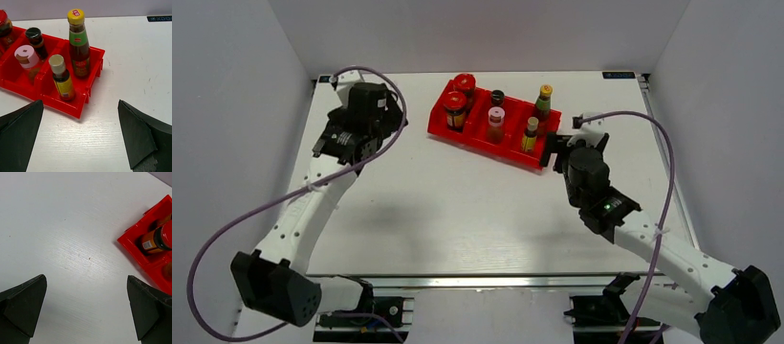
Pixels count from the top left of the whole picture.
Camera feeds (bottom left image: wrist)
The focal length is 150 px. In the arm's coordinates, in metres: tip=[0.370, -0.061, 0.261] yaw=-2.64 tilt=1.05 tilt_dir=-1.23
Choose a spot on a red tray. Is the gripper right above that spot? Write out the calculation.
Red tray: pixel (133, 247)
Going straight down, the gripper lands at: (65, 280)
Offset right in the picture ≈ 0.173 m
Offset up in the picture ≈ 0.090 m
Picture right, in the arm's axes = (cos(yaw), sin(yaw)) = (cos(-2.64), sin(-2.64)) = (-0.877, -0.481)
Picture up, in the arm's axes = (-sin(yaw), cos(yaw)) = (0.481, -0.877)
Move = offset right * picture right + offset up * picture up = 0.173 * (-0.877, -0.481) + 0.090 * (0.481, -0.877) = (-0.108, -0.162) m
New position = tip + move = (0.370, -0.061) + (-0.108, -0.162) = (0.262, -0.223) m
Length of the move = sqrt((-0.108)^2 + (-0.162)^2) = 0.195 m
Lined up (within 0.02 m)? 0.195 >= 0.02, so no
